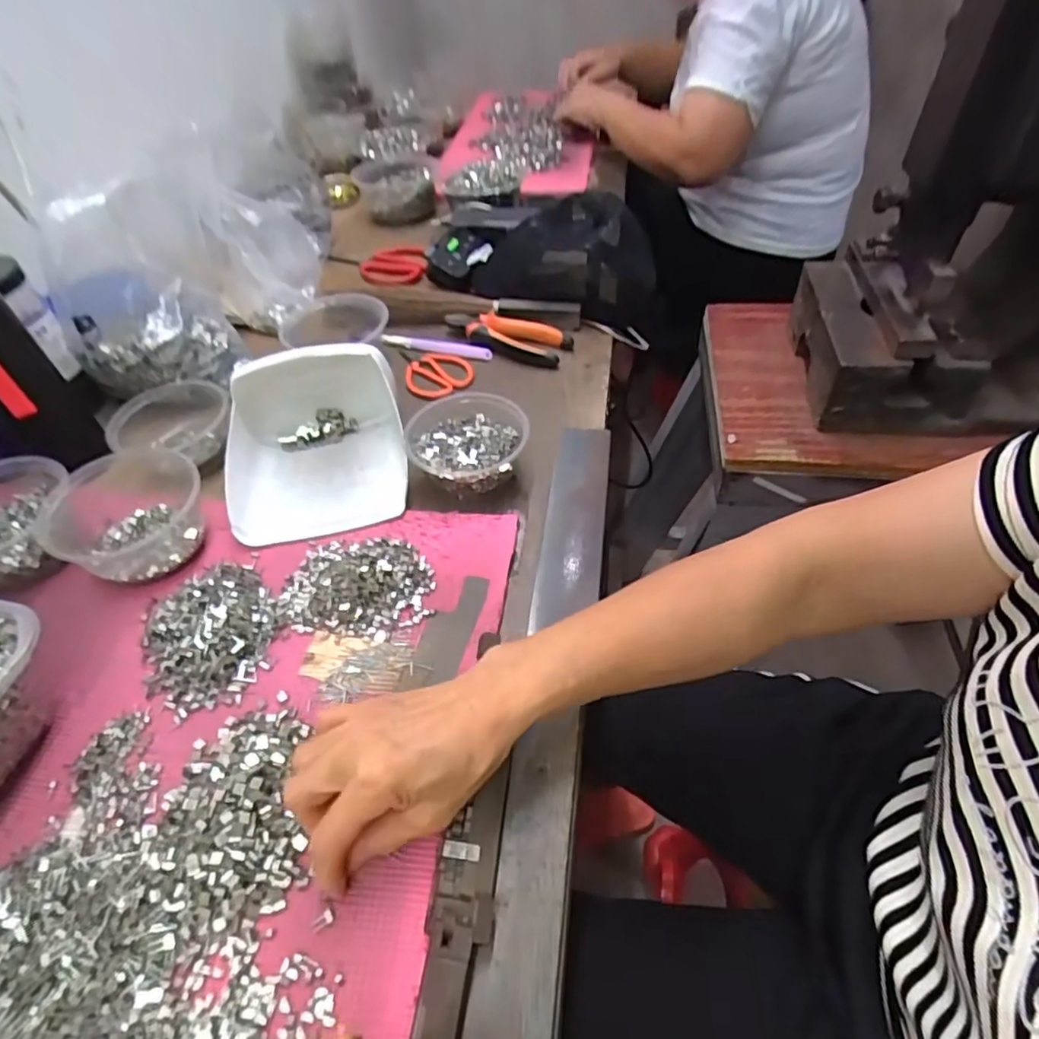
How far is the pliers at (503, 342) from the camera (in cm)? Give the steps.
Opposite edges: (447, 316), (571, 350)
Real span across the line of sight ≈ 14.5 cm
Span in the image = √((571 − 447)² + (350 − 316)²) = 129 px
Focal length ≈ 610 px
Distance = focal length × real span ÷ span in the image = 610 × 14.5 ÷ 129 = 68.6 cm
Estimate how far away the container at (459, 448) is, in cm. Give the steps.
Opposite edges: (404, 435), (529, 435)
Real span across the line of sight ≈ 11.1 cm
Span in the image = 529 − 404 = 125 px
Distance = focal length × real span ÷ span in the image = 610 × 11.1 ÷ 125 = 54.2 cm
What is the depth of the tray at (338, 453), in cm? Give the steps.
Opposite edges: (316, 345), (316, 538)
Real span across the line of sight ≈ 17.1 cm
Span in the image = 538 − 345 = 193 px
Distance = focal length × real span ÷ span in the image = 610 × 17.1 ÷ 193 = 54.0 cm
